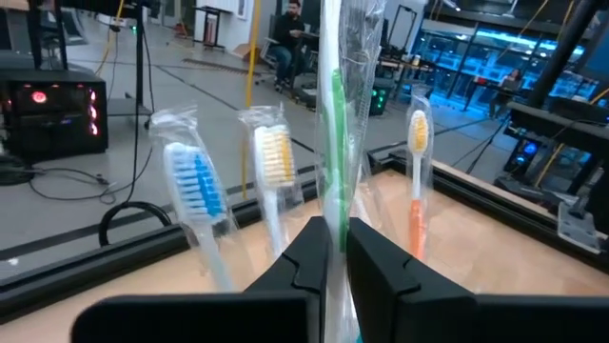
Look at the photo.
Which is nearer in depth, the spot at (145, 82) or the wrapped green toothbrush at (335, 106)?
wrapped green toothbrush at (335, 106)
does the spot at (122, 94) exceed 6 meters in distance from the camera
No
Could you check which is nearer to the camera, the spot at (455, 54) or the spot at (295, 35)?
spot at (295, 35)
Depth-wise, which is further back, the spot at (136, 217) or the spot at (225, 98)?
spot at (225, 98)
